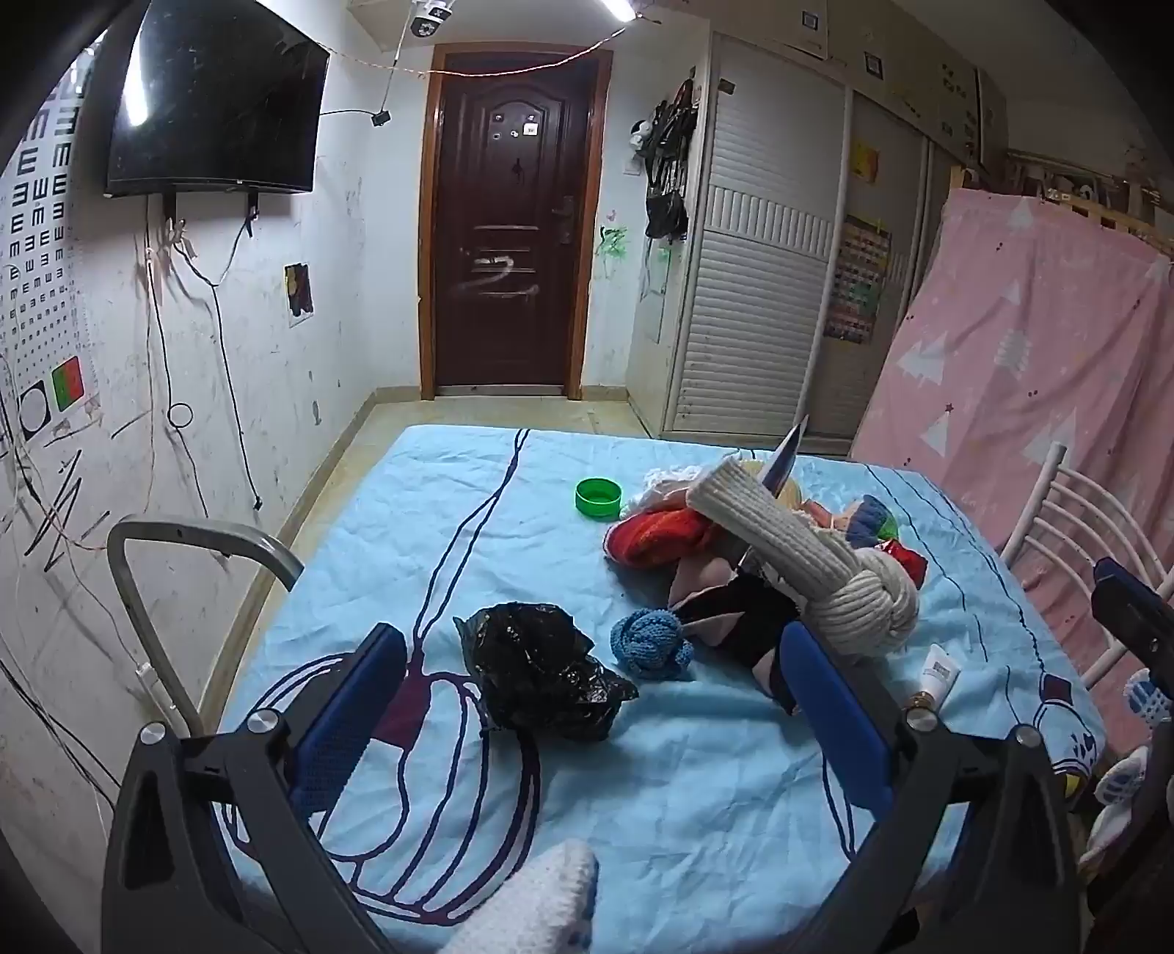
Q1. Judging sizes from this photo as if everything were the same distance away, would you underestimate or overestimate the size of the blue knit ball relative to the green lid?
A1. overestimate

Q2. If the picture were flipped upside down, would the green lid be below the blue knit ball?
A2. yes

